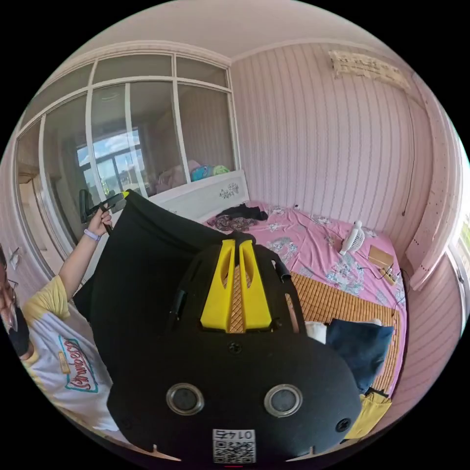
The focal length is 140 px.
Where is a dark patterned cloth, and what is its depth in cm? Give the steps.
Pixel: (223, 223)
Endpoints: (207, 223), (257, 223)
Size in the image = 257 - 207 = 50 px
Actual size ≈ 58.3 cm
Depth = focal length · actual size / size in the image = 140 · 58.3 / 50 = 163.2 cm
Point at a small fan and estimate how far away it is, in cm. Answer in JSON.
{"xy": [353, 242], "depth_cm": 86.4}
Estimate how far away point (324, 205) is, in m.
1.506
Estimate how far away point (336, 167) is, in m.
1.207
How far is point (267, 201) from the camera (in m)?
2.003
